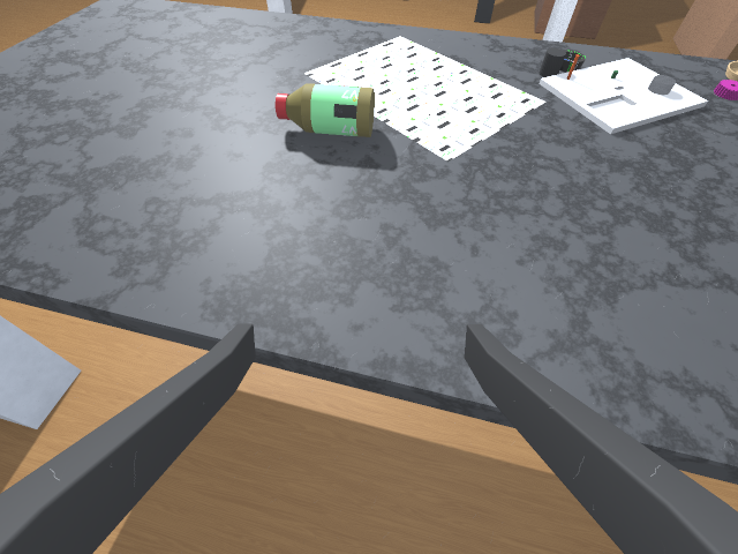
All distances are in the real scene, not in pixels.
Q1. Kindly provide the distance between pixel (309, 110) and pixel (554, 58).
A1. 38.3 cm

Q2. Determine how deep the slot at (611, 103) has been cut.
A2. 0.6 cm

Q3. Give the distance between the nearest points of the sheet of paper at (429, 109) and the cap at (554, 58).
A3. 6.1 cm

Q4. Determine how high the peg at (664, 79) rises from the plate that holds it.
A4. 1.4 cm

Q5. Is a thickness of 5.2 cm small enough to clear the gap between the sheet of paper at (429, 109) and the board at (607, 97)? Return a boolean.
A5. false

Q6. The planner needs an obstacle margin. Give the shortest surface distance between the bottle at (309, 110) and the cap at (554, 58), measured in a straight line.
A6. 29.0 cm

